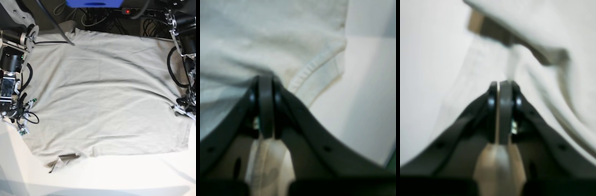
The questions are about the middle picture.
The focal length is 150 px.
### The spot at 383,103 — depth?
17.8 centimetres

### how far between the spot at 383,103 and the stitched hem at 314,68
9.9 centimetres

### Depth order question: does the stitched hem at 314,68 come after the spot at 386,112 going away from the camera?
no

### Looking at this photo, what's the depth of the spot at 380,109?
17.8 centimetres

